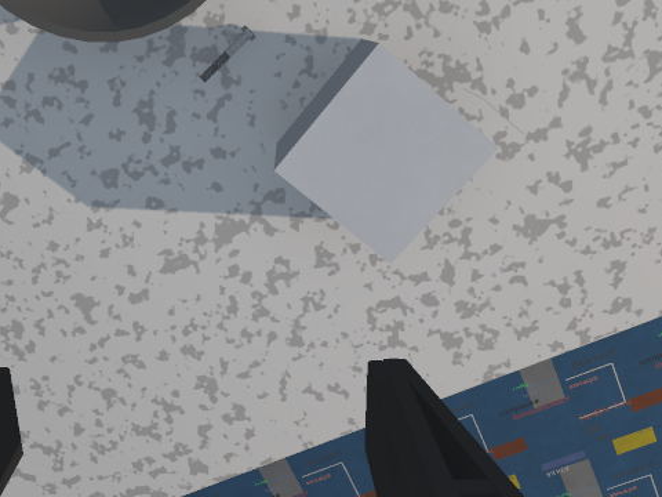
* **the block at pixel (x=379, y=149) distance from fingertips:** 4.7 in
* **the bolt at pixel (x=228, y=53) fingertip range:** 6.2 in
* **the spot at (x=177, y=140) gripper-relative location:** left: 0.8 in, up: 0.4 in, forward: 6.2 in
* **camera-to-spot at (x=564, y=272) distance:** 9.6 in
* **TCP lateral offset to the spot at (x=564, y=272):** right: 4.8 in
